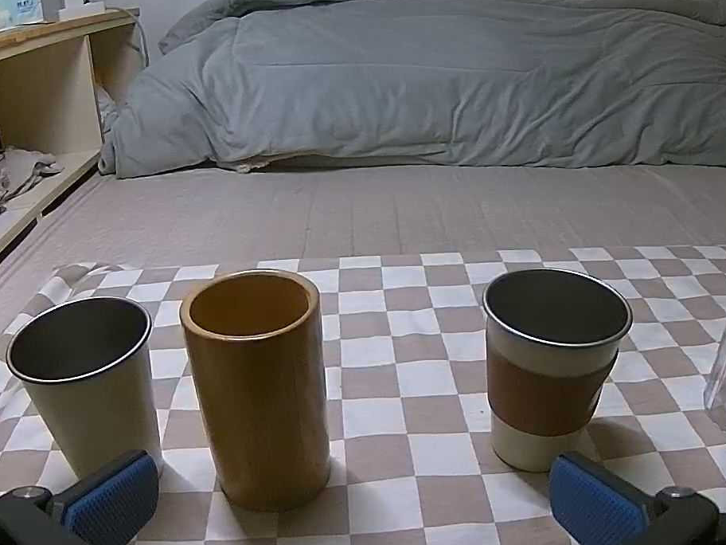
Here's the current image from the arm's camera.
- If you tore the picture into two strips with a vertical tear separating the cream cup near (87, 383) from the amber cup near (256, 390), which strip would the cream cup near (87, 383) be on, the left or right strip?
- left
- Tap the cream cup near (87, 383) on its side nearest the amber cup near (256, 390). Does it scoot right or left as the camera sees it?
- left
